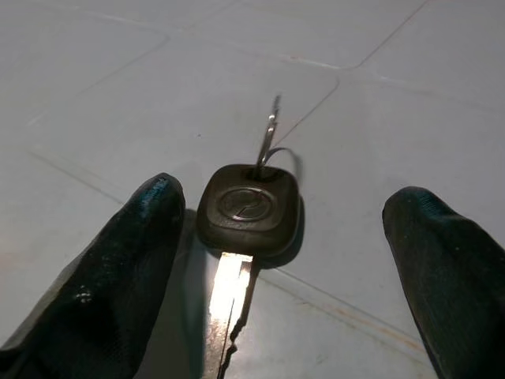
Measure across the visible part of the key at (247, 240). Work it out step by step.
True span ≈ 2.7 cm
Edges: (197, 215), (276, 255)
Apparent span = √((276 − 197)² + (255 − 215)²) = 89 px
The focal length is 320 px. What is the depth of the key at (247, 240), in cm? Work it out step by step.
Depth = focal length × true span ÷ apparent span = 320 × 2.7 ÷ 89 = 9.7 cm
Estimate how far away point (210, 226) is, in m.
0.096
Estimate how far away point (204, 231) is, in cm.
9.7
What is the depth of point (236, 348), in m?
0.083
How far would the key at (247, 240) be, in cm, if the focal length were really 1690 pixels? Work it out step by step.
Depth = focal length × true span ÷ apparent span = 1690 × 2.7 ÷ 89 = 51.3 cm
